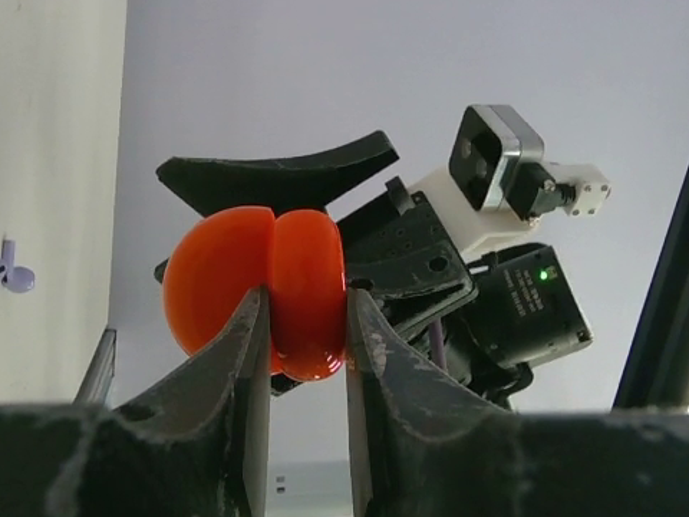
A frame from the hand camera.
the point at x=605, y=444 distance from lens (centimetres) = 3
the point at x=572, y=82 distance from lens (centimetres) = 87
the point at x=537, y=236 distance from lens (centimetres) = 94
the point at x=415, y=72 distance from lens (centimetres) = 80
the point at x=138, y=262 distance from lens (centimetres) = 80
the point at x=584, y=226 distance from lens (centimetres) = 96
